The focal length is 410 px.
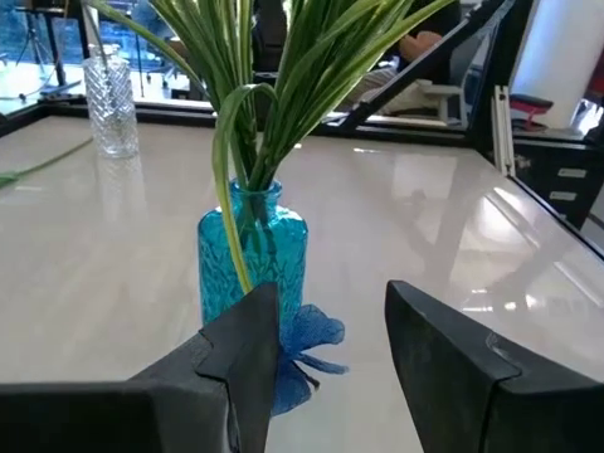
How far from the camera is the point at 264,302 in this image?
9.1 cm

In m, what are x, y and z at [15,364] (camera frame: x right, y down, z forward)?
(-0.173, 0.083, 0.240)

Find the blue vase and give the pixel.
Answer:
(251,257)

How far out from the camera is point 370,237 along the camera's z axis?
418mm

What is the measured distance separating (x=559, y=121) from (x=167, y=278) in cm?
409.5

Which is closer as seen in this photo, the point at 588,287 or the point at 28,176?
the point at 588,287

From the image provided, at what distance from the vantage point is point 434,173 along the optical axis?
1.968 ft

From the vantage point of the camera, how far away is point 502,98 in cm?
65.1

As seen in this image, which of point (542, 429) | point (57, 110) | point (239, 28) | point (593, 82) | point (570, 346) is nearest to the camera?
point (542, 429)

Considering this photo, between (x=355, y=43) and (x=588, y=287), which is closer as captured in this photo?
(x=355, y=43)

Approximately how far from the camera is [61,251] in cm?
34.5

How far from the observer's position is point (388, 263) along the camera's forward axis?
0.38m

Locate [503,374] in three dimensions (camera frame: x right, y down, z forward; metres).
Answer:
(0.030, 0.022, 0.060)

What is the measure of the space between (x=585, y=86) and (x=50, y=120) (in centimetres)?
410.4

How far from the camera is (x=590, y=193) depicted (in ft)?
2.35

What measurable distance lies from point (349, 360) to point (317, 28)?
200mm

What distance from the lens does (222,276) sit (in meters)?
0.23

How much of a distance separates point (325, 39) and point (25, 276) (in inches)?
11.62
